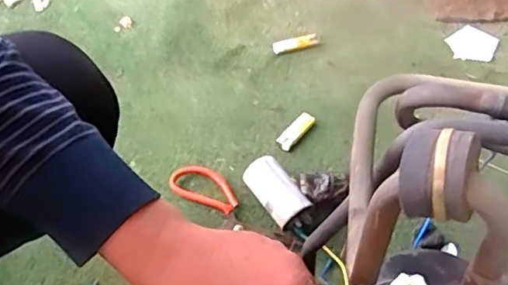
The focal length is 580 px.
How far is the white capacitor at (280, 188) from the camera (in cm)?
75.9
